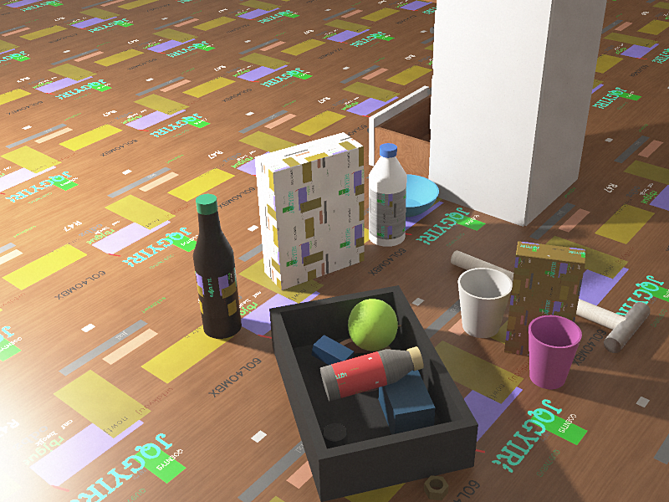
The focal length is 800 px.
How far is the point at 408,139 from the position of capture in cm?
159.0

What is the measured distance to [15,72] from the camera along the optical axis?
221.5 centimetres

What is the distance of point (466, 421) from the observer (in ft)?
3.221

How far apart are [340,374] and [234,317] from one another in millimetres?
259

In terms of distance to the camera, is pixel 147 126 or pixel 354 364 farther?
pixel 147 126

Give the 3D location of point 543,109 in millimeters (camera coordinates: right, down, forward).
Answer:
(355, -241, 1369)

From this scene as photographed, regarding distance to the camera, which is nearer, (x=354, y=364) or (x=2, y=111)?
(x=354, y=364)

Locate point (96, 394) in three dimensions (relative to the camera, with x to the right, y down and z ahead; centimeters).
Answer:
(-33.9, 20.4, 114.4)

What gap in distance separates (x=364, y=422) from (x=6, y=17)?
7.085 ft

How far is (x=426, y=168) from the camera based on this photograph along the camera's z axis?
159.4cm

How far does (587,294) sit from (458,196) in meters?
0.346

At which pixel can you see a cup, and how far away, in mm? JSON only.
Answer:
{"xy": [479, 309], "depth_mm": 1189}

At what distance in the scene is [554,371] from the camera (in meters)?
1.106

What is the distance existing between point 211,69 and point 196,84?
0.105 metres

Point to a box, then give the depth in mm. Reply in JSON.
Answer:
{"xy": [311, 208], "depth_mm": 1291}

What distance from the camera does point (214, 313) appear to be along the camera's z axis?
121.3 cm

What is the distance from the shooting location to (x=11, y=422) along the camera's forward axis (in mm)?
1103

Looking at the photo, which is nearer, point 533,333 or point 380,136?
point 533,333

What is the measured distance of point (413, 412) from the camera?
1.029m
